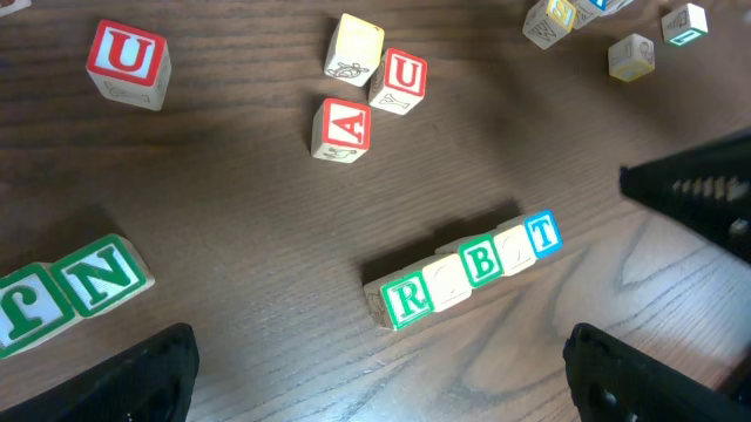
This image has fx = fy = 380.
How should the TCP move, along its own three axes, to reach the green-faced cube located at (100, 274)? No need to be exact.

You'd move 0.13 metres left, 0.03 metres down and 0.07 metres forward.

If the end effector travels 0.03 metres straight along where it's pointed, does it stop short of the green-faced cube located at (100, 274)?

yes

